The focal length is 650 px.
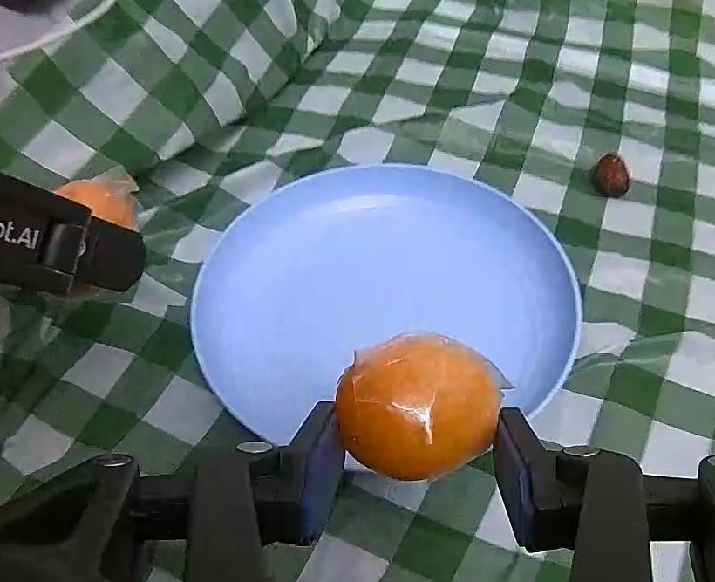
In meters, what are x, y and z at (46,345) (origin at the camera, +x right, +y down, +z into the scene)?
(-0.181, 0.032, 0.349)

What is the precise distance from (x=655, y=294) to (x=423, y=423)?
0.273 m

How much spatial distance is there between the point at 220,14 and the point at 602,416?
0.371 meters

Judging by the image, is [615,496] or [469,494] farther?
[469,494]

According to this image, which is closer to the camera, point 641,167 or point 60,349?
point 60,349

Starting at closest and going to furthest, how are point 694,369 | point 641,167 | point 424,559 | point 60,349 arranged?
1. point 424,559
2. point 694,369
3. point 60,349
4. point 641,167

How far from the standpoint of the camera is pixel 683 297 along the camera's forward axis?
1.141 ft

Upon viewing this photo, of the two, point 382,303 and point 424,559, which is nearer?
point 424,559

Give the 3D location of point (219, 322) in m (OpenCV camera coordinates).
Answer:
(-0.073, 0.017, 0.340)

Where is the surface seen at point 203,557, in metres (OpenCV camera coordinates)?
(-0.018, 0.030, 0.069)

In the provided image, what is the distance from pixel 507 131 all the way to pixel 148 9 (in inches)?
10.33

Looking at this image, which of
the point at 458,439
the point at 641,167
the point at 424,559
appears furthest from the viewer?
the point at 641,167

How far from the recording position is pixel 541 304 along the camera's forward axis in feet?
1.111

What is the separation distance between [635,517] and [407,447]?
2.41 inches

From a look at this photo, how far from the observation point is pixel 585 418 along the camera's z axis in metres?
0.306

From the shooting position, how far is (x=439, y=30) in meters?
0.547

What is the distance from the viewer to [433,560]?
268mm

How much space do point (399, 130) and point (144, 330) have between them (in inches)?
8.79

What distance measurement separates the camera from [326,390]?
321 mm

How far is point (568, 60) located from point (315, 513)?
501mm

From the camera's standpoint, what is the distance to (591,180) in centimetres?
41.9

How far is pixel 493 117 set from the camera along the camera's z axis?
450 millimetres

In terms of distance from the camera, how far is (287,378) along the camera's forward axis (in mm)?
328
